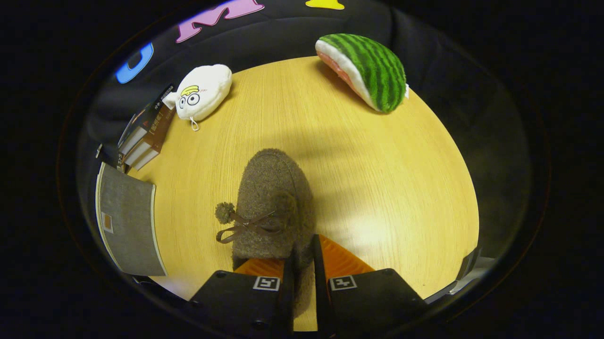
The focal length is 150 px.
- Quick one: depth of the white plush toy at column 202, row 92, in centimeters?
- Roughly 22.9 cm.
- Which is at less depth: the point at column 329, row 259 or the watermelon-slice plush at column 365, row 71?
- The point at column 329, row 259 is in front.
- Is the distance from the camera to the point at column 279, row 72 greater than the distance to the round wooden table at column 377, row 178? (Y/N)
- Y.
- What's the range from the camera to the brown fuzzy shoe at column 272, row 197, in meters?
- 0.130 m.
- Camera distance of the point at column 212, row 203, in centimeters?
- Somewhere near 21.2 cm.
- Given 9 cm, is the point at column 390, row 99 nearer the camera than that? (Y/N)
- N.
